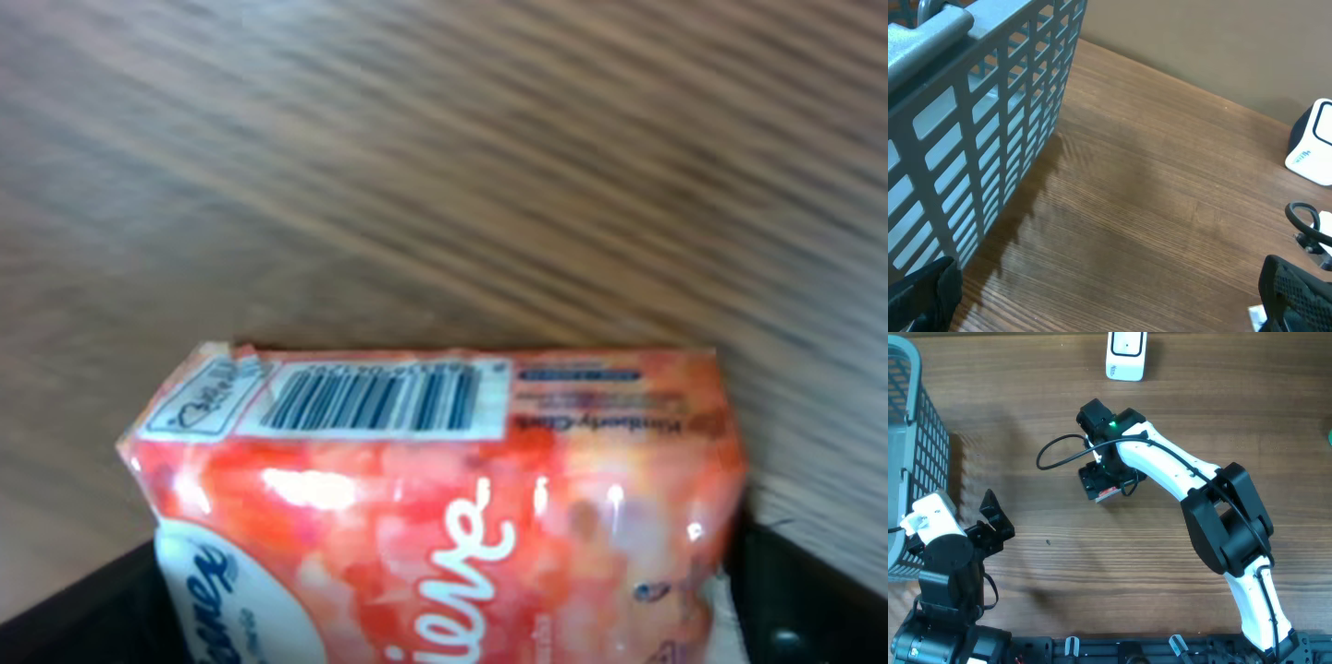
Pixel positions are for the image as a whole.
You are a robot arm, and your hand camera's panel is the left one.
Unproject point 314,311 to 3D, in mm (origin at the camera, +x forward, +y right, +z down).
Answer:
(94, -20, -3)

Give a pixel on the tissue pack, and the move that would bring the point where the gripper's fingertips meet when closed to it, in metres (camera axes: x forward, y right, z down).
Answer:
(440, 499), offset (-0.030, -0.005, -0.017)

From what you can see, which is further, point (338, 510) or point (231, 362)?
point (231, 362)

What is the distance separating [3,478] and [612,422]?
0.398 ft

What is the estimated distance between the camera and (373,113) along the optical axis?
0.08 m

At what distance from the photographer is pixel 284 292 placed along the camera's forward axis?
0.308 feet

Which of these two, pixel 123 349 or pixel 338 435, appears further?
pixel 123 349

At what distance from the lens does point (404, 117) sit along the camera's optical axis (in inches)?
3.14

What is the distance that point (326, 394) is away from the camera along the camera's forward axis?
0.253 feet

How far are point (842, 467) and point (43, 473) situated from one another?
14.2 cm

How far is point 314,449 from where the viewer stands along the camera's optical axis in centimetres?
6.9

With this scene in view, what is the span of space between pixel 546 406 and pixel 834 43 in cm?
5.4

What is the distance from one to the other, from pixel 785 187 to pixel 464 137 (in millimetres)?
42

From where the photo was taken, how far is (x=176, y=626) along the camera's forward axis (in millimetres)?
83

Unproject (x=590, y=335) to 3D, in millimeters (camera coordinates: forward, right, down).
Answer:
(87, 22, 0)

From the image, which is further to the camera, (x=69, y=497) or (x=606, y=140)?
(x=69, y=497)

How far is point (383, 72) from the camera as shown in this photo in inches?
3.08

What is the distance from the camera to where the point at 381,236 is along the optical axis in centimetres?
8.7
